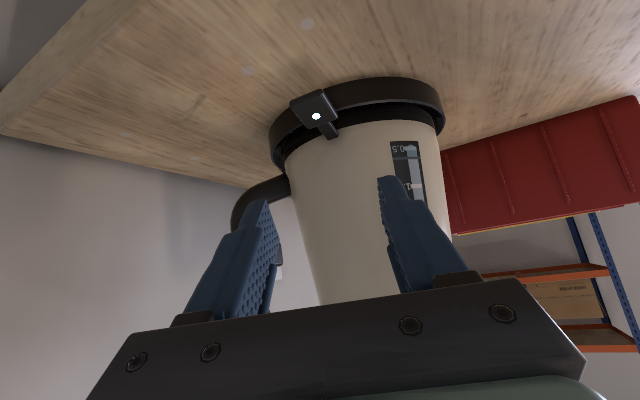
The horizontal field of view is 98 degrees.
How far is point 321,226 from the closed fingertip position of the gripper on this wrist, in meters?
0.080

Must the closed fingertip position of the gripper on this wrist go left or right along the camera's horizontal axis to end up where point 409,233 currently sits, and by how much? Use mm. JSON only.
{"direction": "right", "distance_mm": 29}

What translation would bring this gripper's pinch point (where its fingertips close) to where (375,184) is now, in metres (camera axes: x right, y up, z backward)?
(0.040, 0.018, -0.061)

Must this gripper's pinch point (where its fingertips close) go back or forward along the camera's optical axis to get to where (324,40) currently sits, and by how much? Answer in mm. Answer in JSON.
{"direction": "forward", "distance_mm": 21}

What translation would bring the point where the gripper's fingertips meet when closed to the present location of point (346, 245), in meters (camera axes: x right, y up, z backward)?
(0.018, -0.030, -0.065)

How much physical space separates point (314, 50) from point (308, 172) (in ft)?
0.306

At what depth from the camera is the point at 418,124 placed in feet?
0.767

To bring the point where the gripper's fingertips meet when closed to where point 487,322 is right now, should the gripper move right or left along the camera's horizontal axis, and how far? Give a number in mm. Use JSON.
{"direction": "right", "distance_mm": 29}

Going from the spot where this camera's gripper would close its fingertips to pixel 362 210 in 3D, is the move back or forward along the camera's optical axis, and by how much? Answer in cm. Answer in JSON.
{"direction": "forward", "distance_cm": 6.1}

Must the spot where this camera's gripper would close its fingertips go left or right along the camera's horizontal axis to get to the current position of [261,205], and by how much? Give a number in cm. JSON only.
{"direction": "left", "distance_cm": 3.3}

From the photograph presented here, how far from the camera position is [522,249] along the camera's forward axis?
88.82 inches

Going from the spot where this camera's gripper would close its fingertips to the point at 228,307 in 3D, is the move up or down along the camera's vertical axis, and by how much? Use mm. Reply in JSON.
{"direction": "down", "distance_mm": 28}

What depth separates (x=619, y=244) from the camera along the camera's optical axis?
6.558 ft

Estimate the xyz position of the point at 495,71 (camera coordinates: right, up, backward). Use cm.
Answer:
(15.0, 11.0, -23.8)

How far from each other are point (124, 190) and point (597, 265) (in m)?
2.675

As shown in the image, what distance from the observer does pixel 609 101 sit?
1.109 ft

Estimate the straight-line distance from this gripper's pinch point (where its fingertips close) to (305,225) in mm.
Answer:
100

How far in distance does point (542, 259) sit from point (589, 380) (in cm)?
86.0

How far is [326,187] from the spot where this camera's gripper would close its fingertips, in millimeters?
75

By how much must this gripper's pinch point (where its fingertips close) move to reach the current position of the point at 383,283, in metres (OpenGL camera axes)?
(0.044, -0.056, -0.054)
